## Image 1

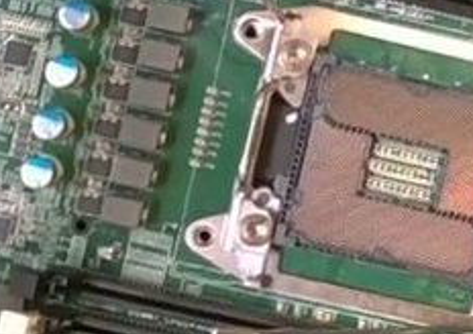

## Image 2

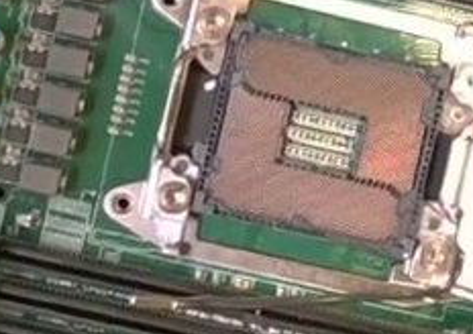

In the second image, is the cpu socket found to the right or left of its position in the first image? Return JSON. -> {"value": "left"}
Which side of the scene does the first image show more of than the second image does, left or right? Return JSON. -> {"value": "left"}
